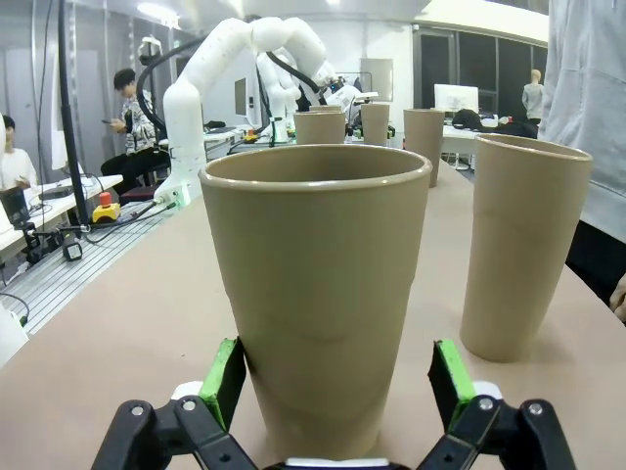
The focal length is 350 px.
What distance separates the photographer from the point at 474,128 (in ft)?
6.28

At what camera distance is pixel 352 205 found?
0.09 metres

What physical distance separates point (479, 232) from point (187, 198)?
0.94 metres

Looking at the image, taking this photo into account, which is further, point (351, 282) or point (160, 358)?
point (160, 358)

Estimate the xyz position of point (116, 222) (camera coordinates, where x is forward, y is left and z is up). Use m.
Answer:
(0.984, 0.611, 0.086)

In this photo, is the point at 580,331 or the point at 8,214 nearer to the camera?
the point at 580,331

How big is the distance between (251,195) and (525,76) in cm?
665.6

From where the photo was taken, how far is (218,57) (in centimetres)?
89.6

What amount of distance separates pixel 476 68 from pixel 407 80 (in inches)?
49.58

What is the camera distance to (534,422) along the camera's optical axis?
0.07 meters

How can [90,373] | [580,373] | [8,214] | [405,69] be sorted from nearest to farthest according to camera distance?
1. [580,373]
2. [90,373]
3. [8,214]
4. [405,69]

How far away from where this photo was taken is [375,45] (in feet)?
16.44

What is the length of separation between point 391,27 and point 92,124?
4673 millimetres

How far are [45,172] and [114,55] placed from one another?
5.979ft

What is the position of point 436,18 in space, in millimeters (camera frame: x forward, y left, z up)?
(4663, -2041, 3813)

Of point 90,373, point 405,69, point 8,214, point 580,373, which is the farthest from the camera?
point 405,69

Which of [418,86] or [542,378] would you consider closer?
[542,378]

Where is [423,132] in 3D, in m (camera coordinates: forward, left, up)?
(0.647, -0.219, 0.233)

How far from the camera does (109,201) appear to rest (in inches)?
39.09

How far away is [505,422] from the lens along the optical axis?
0.08m

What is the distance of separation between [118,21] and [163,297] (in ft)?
16.17

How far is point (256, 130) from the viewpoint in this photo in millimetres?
3054

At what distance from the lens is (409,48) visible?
4958 millimetres
